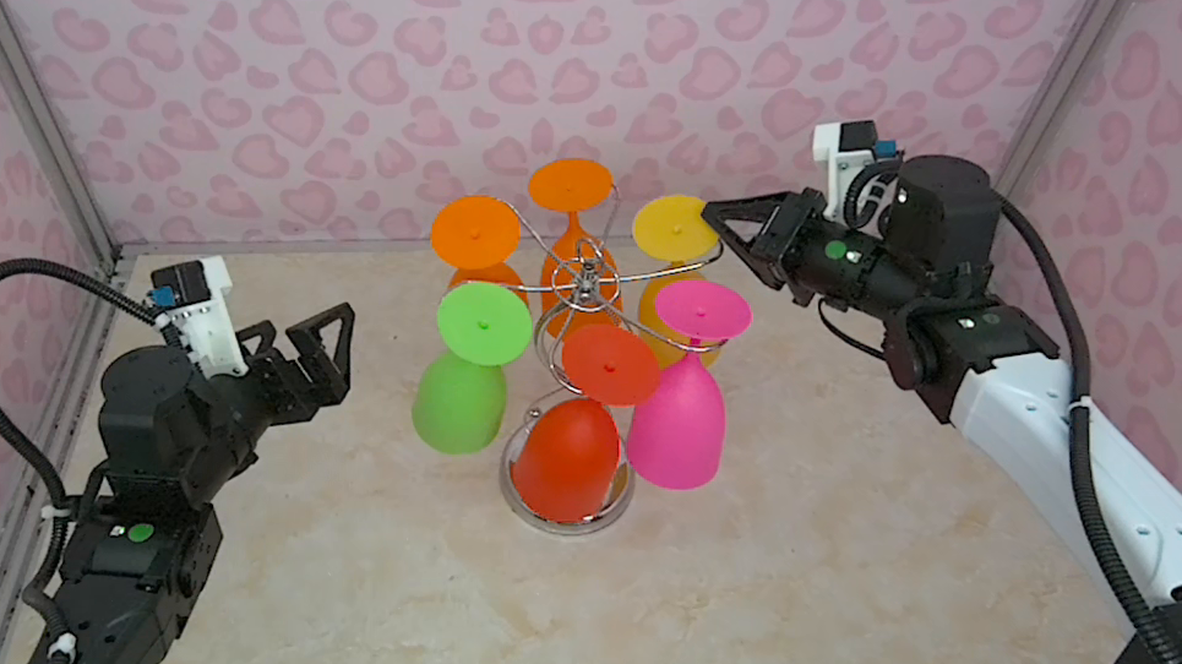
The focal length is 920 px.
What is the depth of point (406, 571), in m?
0.94
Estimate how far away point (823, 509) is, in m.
0.99
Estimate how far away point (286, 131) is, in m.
1.12
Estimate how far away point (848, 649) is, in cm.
88.7
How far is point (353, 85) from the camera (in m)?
1.08
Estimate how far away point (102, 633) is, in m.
0.52
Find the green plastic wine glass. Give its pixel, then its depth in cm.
(483, 327), 71.3 cm
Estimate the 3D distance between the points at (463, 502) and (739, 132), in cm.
56.6
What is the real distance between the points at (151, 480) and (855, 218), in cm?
53.6
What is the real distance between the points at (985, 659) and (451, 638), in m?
0.52
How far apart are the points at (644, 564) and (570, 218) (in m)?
0.37
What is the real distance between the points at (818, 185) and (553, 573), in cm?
63.1
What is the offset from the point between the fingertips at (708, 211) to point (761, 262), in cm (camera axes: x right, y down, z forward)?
2.2, 4.9, -8.0
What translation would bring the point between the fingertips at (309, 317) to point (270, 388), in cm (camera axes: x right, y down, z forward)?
-1.2, 5.4, -8.7
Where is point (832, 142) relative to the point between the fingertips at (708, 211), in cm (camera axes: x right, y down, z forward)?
8.8, -4.9, -4.9
